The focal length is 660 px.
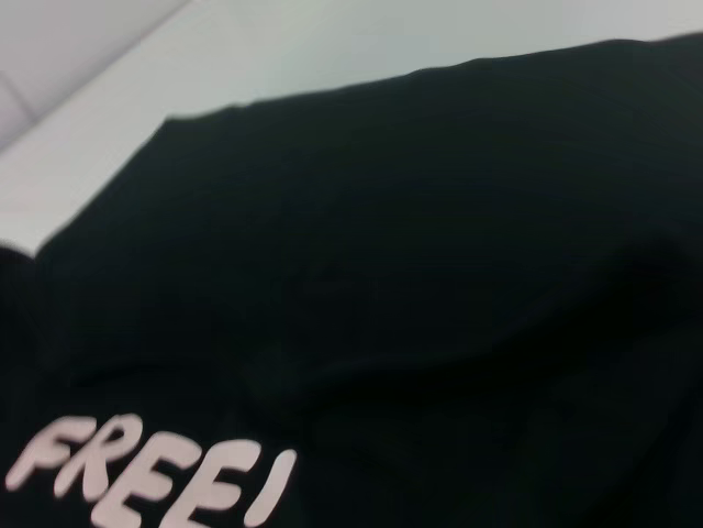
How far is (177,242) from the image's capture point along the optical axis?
49.1 centimetres

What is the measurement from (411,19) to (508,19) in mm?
117

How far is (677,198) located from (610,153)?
0.059 meters

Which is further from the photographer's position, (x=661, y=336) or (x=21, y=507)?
(x=21, y=507)

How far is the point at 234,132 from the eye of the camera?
24.05 inches

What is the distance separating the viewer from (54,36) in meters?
0.903

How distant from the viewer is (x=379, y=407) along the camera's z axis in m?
0.305

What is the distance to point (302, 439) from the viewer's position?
306 mm

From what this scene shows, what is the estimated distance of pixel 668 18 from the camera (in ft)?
1.598

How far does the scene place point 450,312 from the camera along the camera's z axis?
335 millimetres

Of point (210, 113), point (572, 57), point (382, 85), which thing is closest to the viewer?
point (572, 57)

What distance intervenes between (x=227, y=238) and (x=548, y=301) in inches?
9.56

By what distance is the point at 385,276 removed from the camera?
1.235 feet

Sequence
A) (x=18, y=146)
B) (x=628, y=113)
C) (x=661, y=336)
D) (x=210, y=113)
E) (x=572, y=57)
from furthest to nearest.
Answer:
(x=18, y=146) > (x=210, y=113) > (x=572, y=57) > (x=628, y=113) > (x=661, y=336)

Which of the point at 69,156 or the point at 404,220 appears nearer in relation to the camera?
the point at 404,220

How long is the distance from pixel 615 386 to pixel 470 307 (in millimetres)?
83

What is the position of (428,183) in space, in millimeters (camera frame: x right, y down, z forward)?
(46, -54, 432)

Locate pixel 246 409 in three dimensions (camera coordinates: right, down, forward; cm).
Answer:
(-5.5, 7.1, 33.1)

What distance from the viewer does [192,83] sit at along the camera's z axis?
763 millimetres

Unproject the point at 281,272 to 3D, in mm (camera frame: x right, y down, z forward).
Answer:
(-48, 4, 416)

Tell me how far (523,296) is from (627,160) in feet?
0.378

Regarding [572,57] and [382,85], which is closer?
[572,57]

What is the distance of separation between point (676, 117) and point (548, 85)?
10.2 centimetres
